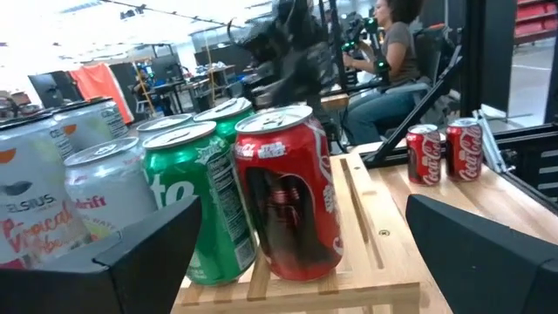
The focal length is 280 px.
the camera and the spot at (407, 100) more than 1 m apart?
Yep.
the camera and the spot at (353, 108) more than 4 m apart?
Nope.
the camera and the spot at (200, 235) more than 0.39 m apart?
Nope.
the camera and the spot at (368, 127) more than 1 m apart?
Yep.
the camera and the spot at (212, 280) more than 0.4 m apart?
Nope.
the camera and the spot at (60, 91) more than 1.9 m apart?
Yep.
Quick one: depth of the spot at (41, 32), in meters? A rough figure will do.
4.4
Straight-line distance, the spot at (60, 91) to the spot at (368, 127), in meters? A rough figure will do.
4.0
